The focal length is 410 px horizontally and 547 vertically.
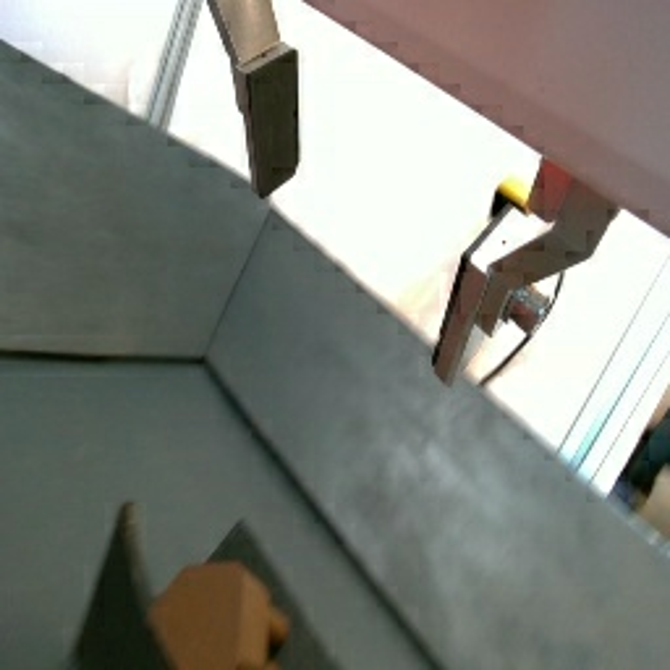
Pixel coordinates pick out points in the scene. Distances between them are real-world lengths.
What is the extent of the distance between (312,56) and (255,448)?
1.795 feet

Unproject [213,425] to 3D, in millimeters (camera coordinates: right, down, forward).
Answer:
(-118, 68, 423)

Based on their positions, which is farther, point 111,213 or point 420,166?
point 420,166

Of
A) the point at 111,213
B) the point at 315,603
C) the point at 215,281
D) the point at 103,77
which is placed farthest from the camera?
the point at 103,77

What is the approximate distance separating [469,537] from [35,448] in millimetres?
360

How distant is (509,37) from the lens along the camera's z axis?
7.0 centimetres

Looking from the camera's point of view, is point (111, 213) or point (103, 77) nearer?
point (111, 213)

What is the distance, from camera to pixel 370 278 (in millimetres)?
626

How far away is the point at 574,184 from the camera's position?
0.287 feet

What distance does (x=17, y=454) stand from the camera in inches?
10.87

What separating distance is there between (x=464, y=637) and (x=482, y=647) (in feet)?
0.049

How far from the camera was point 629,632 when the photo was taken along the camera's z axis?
337mm

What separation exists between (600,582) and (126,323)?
48.0cm

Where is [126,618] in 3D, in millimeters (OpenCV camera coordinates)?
(-92, 97, 187)

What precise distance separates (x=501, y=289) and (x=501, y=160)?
1.679ft

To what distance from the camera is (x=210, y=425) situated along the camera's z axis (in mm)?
421

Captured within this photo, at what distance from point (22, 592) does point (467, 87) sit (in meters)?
0.275

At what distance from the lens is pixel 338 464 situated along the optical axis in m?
0.419

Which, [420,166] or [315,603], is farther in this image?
[420,166]

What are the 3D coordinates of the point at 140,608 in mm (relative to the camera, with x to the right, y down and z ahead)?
(-84, 91, 182)

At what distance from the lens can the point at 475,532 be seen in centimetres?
38.0

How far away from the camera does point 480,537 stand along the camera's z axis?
37.8 cm

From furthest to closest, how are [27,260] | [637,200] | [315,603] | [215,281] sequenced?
[215,281]
[27,260]
[315,603]
[637,200]
